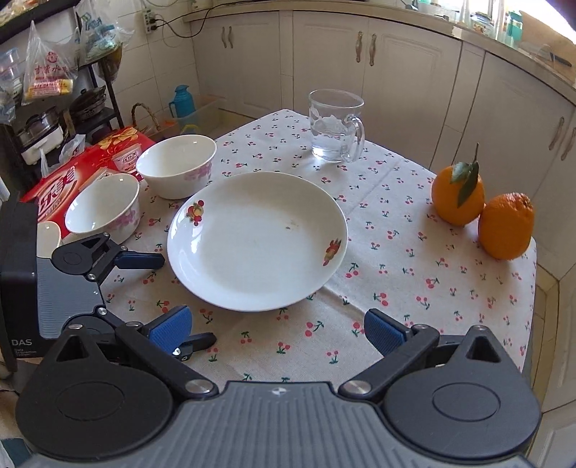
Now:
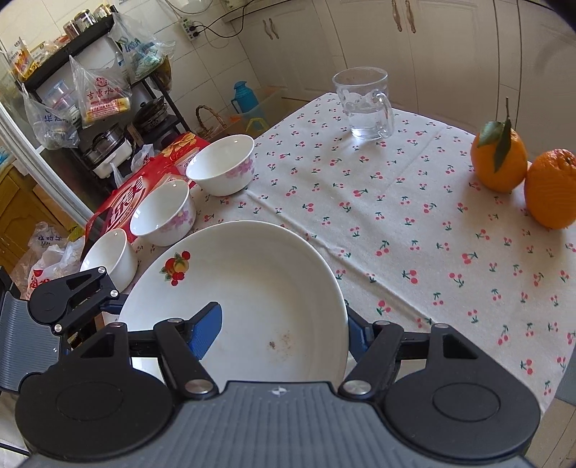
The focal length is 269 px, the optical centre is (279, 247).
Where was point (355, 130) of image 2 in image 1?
[318, 150]
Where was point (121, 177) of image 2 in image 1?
[48, 166]
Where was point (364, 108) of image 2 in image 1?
[333, 130]
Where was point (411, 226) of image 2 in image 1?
[377, 251]
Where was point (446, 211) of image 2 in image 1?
[408, 238]
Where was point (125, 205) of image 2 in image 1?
[53, 197]
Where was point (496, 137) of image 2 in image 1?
[464, 177]
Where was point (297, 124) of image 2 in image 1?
[254, 135]
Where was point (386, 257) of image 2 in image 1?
[356, 279]
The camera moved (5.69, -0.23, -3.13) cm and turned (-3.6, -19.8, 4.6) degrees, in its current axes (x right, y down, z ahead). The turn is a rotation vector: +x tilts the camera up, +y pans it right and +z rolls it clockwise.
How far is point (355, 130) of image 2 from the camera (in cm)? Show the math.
Match in image 1: (318, 150)
Lens distortion: too large to triangulate
Depth ≈ 36.7 cm
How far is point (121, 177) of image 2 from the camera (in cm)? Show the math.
Match in image 1: (48, 166)
Lens distortion: too large to triangulate
Depth ≈ 110.6 cm
